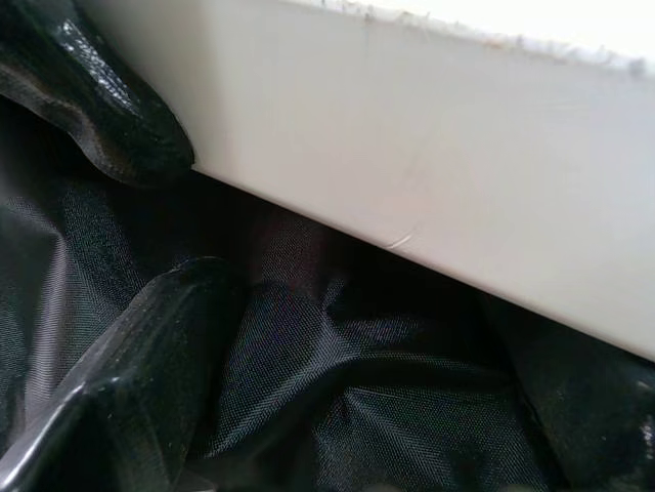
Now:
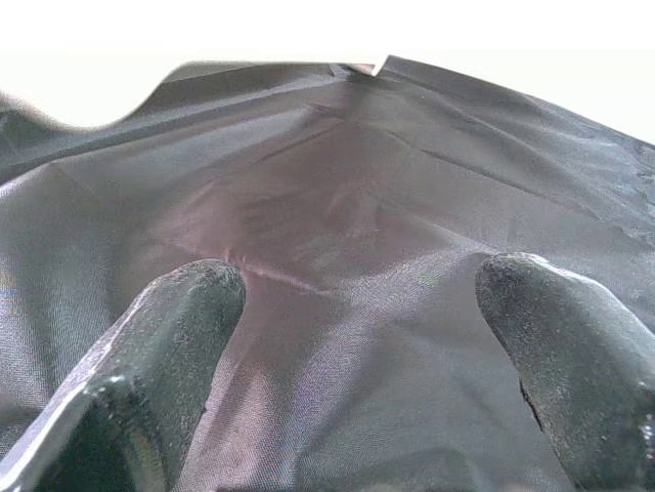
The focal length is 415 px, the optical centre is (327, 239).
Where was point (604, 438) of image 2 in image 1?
on the gripper
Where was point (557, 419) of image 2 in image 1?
on the gripper
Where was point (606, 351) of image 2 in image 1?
on the gripper
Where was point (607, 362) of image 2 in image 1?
on the gripper
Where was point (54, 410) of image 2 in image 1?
on the gripper
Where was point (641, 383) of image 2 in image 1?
on the gripper
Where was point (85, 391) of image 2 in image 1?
on the gripper
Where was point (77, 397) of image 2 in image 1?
on the gripper
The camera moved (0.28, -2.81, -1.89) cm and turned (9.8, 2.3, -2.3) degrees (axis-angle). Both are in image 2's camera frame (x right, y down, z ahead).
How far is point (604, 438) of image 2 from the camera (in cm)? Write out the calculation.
Match in image 1: it moves with the camera, so can't triangulate
Depth by eye ≈ 6.2 cm
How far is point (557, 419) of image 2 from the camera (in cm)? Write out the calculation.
Match in image 1: it moves with the camera, so can't triangulate
Depth by eye ≈ 7.1 cm
